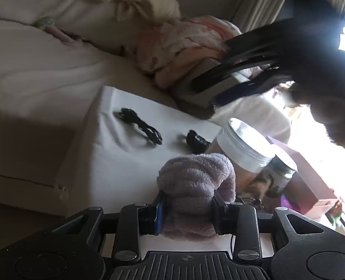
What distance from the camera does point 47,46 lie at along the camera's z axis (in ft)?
1.85

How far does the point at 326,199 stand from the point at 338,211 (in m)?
1.68

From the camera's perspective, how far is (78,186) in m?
0.22

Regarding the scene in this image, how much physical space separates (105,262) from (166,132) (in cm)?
32.3

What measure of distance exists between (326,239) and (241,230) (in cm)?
3.6

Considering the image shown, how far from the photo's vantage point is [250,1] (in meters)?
0.82

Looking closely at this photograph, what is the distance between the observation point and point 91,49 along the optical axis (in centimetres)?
72.3

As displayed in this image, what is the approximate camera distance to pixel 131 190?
0.23 meters

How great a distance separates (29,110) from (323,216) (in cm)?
78.9

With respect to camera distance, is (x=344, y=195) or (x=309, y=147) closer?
(x=344, y=195)

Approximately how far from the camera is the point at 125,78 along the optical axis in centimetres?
65.2

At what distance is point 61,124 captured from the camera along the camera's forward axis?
0.39 meters

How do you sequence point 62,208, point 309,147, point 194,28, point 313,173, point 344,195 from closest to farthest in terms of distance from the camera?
point 313,173, point 62,208, point 194,28, point 344,195, point 309,147

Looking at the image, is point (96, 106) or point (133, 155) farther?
point (96, 106)

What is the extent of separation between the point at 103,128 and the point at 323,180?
56.0 cm

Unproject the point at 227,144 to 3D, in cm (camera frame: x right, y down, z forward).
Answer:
(6.4, 0.5, 23.9)

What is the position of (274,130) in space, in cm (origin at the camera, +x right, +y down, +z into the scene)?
(30.6, -3.1, 57.6)

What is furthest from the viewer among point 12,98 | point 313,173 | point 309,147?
point 309,147

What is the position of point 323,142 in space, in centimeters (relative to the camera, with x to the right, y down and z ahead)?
(185.8, 1.7, 207.7)

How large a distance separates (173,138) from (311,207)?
29.8cm

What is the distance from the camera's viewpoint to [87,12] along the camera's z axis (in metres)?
0.72

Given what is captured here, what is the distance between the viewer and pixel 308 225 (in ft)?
0.23

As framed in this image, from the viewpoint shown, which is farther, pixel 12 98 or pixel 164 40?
pixel 164 40
